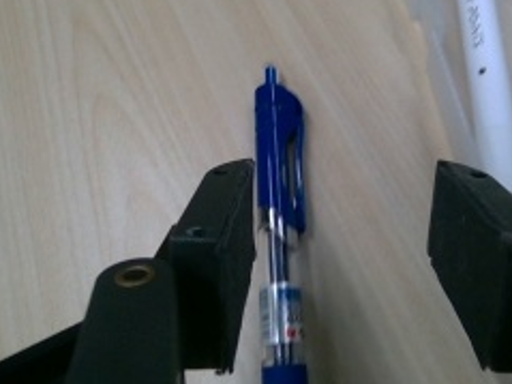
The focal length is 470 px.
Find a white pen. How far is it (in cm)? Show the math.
Position in the image: (485, 41)
Opposite edges: (465, 55), (501, 49)
Size in the image = sqrt((501 - 465)^2 + (55 - 49)^2) = 36 px
True size: about 1.1 cm
Depth = focal length * true size / size in the image = 470 * 1.1 / 36 = 14.4 cm
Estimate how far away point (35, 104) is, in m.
0.17
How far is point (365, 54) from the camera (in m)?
0.17
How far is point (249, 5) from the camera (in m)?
0.18
